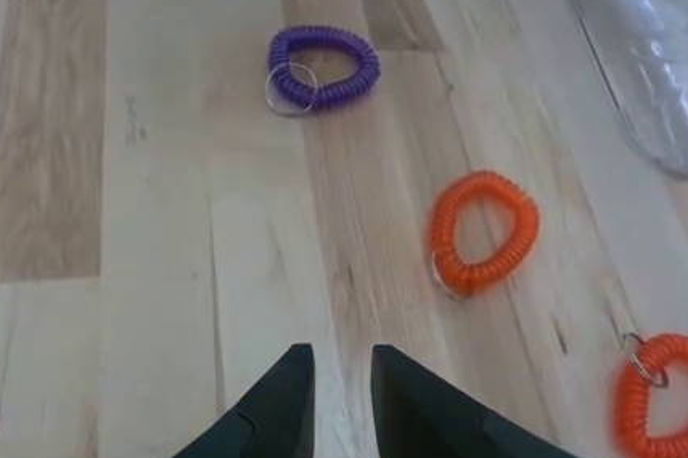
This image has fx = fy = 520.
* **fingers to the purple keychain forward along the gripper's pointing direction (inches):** 6
